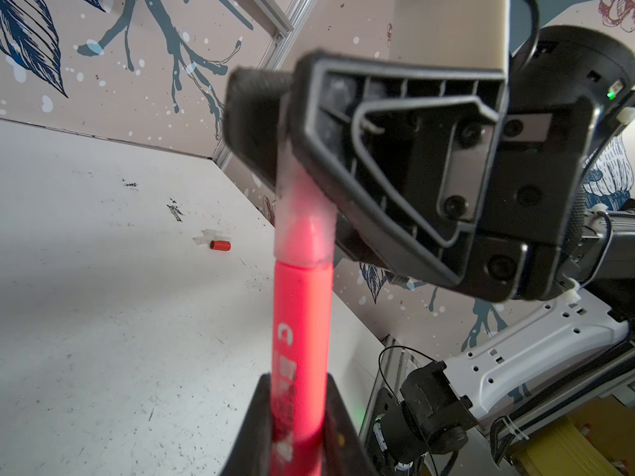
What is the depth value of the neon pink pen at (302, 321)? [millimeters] 64
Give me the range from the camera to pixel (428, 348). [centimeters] 70.9
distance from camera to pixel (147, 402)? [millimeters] 261
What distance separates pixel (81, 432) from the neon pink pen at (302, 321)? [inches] 11.1
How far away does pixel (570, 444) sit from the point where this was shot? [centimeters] 58.5
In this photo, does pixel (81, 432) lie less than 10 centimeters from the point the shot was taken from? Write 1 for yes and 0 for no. 0
